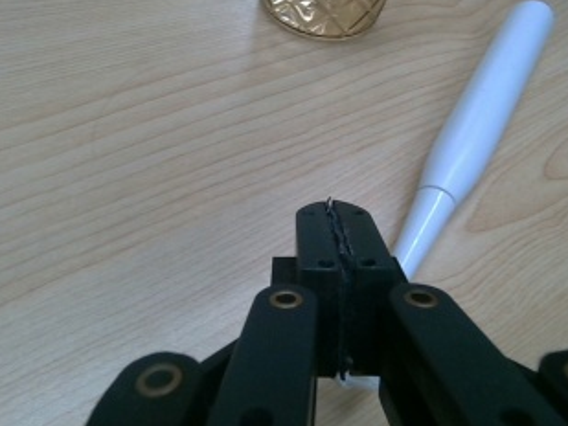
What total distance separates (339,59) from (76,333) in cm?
17.4

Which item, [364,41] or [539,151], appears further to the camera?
[364,41]

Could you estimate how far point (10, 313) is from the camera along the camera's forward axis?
132 mm

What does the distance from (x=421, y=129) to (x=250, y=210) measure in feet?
0.312

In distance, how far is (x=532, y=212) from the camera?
0.581 feet

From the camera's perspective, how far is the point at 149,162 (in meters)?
0.166

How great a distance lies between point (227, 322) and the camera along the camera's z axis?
13.9 cm

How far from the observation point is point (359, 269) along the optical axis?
77 mm

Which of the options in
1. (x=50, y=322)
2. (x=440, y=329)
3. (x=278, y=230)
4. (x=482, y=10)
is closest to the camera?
(x=440, y=329)

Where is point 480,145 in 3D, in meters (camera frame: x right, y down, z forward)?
(0.083, -0.028, 0.167)

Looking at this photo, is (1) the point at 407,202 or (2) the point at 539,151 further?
(2) the point at 539,151

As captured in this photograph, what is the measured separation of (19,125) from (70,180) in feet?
0.121

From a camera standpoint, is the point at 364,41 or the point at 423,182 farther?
the point at 364,41

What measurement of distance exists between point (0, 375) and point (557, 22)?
0.340 m

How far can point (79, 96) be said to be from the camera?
178mm

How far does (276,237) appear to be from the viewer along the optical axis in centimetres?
15.6

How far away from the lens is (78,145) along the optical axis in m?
0.166

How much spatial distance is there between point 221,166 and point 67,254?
0.221 feet

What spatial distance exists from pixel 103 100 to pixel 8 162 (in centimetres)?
4.7

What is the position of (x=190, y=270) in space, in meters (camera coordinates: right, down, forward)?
(-0.034, 0.021, 0.146)

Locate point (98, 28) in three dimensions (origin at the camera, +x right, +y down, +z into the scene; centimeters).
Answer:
(-9.3, -9.3, 20.0)

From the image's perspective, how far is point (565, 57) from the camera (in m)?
0.235

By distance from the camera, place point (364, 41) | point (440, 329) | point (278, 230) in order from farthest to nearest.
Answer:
point (364, 41), point (278, 230), point (440, 329)
